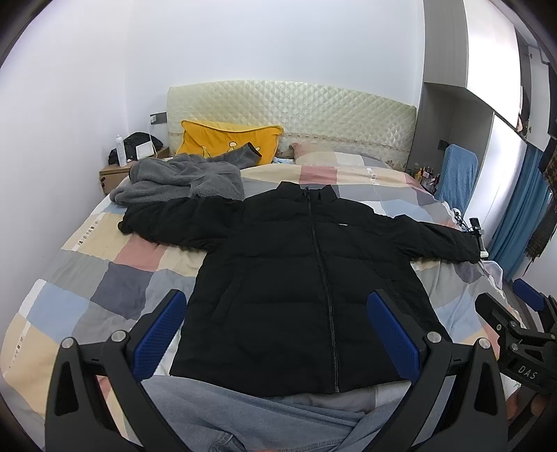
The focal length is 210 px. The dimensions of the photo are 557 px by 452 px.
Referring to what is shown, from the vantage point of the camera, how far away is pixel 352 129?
122.2cm

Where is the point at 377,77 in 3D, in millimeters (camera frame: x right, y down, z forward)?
(696, -1038, 1064)

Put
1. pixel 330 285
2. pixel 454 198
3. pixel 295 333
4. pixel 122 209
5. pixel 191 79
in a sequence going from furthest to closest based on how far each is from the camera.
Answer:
1. pixel 191 79
2. pixel 454 198
3. pixel 122 209
4. pixel 330 285
5. pixel 295 333

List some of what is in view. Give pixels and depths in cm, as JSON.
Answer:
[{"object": "checked quilt", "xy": [115, 277], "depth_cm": 44.9}, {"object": "yellow pillow", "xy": [222, 138], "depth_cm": 116.3}, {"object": "blue chair", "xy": [455, 174], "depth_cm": 93.0}, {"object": "grey fleece garment", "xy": [180, 180], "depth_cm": 78.2}, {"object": "black puffer jacket", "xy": [295, 271], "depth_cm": 46.4}]

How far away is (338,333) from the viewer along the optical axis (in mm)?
328

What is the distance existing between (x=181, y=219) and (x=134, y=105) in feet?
4.566

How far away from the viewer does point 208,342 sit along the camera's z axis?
31.3cm

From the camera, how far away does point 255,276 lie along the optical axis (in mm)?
457

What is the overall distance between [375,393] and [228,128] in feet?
4.458

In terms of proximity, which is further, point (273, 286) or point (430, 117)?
point (430, 117)

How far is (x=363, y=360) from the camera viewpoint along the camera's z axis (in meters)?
0.285

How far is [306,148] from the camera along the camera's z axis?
1.206 m

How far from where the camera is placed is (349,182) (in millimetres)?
962

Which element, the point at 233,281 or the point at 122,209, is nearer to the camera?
the point at 233,281

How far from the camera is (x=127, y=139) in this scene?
126.8 centimetres

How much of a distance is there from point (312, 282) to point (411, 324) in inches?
14.26

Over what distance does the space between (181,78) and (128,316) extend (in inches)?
58.72

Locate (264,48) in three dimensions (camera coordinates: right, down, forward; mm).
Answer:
(-76, -1162, 1012)
